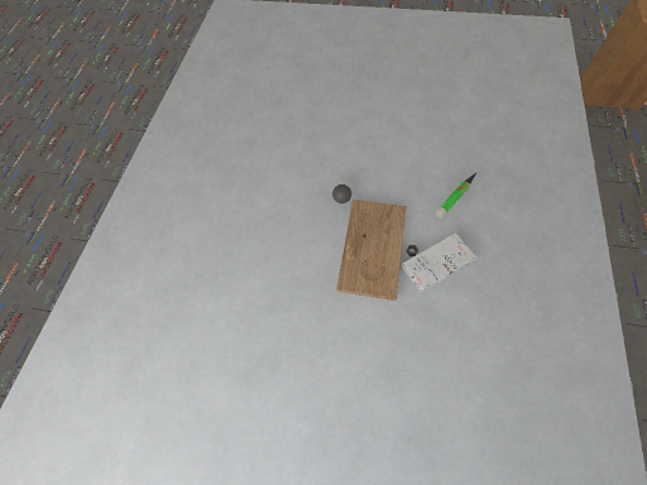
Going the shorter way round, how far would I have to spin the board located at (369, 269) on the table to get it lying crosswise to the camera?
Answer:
Roughly 79°.
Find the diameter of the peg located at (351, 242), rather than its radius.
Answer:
Roughly 2.0 cm.
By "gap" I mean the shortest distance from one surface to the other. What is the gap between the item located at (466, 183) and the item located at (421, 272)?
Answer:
Roughly 4.5 cm.
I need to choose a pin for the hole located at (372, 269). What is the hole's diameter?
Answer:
Roughly 4.7 cm.
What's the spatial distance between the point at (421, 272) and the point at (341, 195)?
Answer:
Roughly 21.7 cm.
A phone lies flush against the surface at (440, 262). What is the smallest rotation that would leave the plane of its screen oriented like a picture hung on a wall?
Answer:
Roughly 90°.
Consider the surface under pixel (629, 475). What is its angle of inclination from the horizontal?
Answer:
Roughly 0°.
